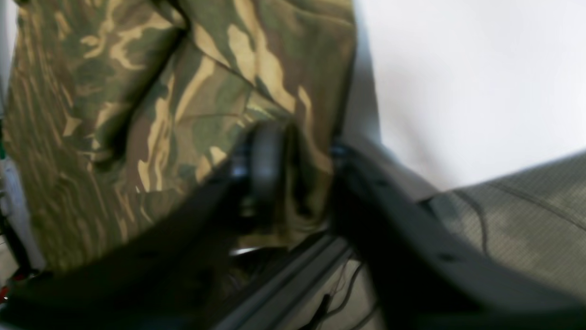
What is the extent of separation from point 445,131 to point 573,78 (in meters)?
0.04

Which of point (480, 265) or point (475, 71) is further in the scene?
point (475, 71)

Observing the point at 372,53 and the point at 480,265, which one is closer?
the point at 480,265

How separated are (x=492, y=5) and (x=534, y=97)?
0.100 feet

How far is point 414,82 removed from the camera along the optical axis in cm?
9.3

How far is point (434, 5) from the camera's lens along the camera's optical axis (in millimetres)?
85

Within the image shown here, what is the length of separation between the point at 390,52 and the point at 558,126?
56 mm

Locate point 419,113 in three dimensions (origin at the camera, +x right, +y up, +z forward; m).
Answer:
(0.047, 0.019, 0.095)

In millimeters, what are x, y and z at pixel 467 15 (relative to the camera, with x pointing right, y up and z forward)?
(56, 48, 81)

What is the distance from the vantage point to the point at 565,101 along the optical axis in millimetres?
72

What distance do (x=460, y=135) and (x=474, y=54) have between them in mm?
26

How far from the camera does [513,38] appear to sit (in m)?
0.08

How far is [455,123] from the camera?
90 mm

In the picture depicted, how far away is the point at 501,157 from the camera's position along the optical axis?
8.5cm

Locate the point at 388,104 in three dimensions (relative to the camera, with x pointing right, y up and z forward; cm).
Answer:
(3.7, 2.3, 10.0)

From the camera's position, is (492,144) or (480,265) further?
(492,144)

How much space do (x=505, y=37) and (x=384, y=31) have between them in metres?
0.04

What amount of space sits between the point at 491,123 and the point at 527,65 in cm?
1.9

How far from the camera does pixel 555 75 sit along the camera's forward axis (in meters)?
0.07

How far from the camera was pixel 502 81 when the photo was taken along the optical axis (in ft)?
0.26

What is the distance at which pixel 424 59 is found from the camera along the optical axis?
0.09 metres
